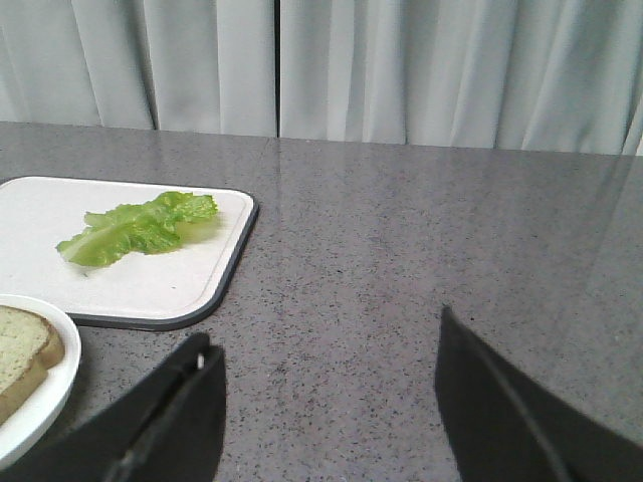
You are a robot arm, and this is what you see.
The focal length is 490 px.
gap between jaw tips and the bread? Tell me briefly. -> Around 30.8 centimetres, I'd say.
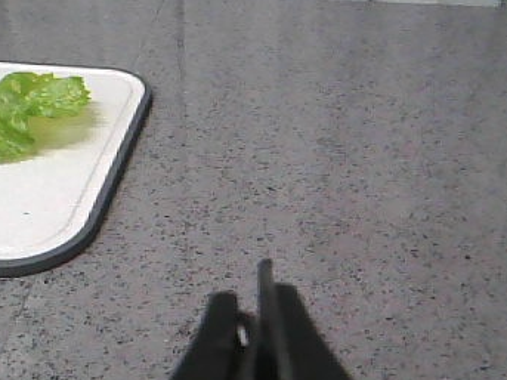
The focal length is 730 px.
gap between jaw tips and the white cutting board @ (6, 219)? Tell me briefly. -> Around 34.1 centimetres, I'd say.
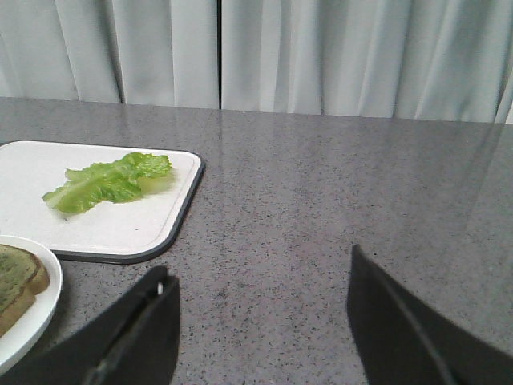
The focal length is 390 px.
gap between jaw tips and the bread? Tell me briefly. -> Around 30.8 centimetres, I'd say.
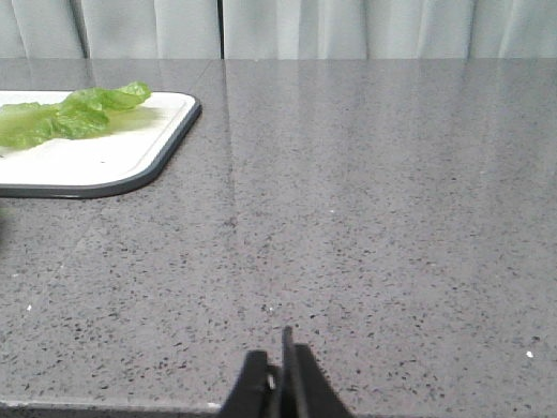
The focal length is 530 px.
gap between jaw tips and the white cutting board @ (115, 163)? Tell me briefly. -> Around 31.8 centimetres, I'd say.
